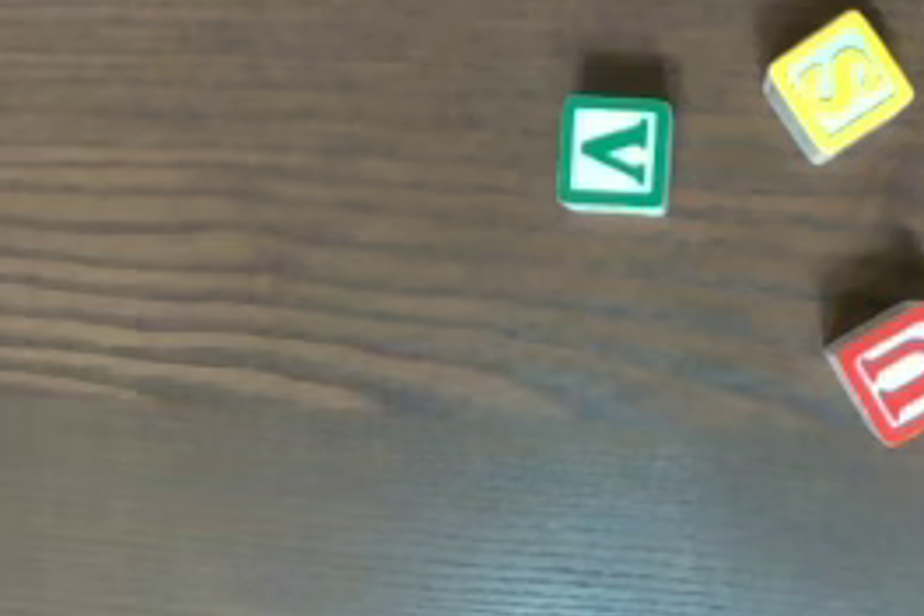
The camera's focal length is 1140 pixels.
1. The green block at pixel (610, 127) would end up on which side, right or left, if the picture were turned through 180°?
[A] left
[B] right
[A] left
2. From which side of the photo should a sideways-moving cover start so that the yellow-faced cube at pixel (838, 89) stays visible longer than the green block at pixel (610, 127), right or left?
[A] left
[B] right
[A] left
